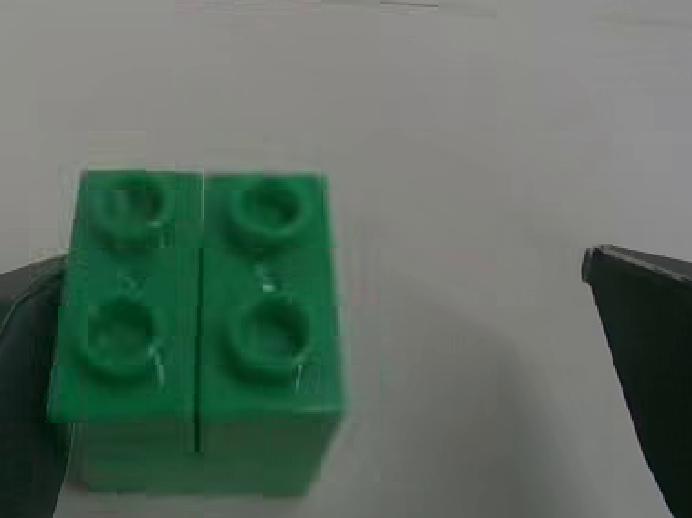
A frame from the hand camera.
### Am I right that the spot at pixel [119, 504] is closer to the camera than the green cube at [187, 325], or not? Write 1 for yes and 0 for no.
0

### Please report the distance between the lens and the spot at pixel [97, 495]. Measure in inches.
4.1

### Give me the depth of the spot at pixel [305, 258]. Measure in inches.
3.6

### Distance of the spot at pixel [19, 420] from the lens? Measure in inches.
2.7

### what is distance of the spot at pixel [174, 511] to the camera
Measure in inches.
4.2

### What distance separates the spot at pixel [90, 393] from the camera? Measure in inches.
3.0

### Let me know the depth of the spot at pixel [492, 385]. Measure in inches.
4.8

### How long would a straight line from the green cube at [187, 325] to the spot at pixel [97, 495] be? Measure in inches.
1.6

